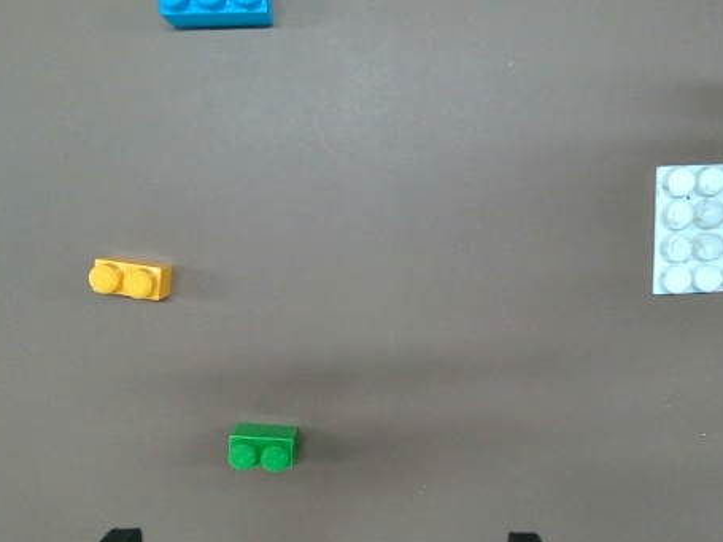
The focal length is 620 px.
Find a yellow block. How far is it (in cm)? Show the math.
Pixel: (137, 280)
Edge pixels: (89, 275), (170, 282)
Span in pixels = √((170 − 89)² + (282 − 275)²) = 81 px
Actual span ≈ 7.1 cm
Depth = focal length × actual span / span in pixels = 620 × 7.1 / 81 = 54.3 cm
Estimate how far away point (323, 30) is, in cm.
57.7
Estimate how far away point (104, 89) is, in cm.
58.2
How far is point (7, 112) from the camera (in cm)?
58.3
